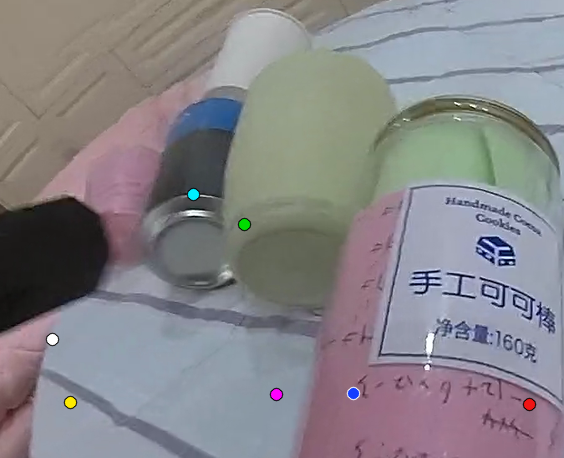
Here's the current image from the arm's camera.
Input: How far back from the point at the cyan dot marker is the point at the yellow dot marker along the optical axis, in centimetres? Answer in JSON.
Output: {"value_cm": 5.3}
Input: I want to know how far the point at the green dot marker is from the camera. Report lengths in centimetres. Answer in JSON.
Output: {"value_cm": 18.9}
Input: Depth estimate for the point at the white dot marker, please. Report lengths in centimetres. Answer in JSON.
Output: {"value_cm": 38.4}
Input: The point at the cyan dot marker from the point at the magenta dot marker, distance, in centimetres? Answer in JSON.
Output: {"value_cm": 10.3}
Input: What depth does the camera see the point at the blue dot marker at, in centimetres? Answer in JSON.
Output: {"value_cm": 9.8}
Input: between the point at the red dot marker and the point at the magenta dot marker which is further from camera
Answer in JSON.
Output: {"value": "point at the magenta dot marker"}
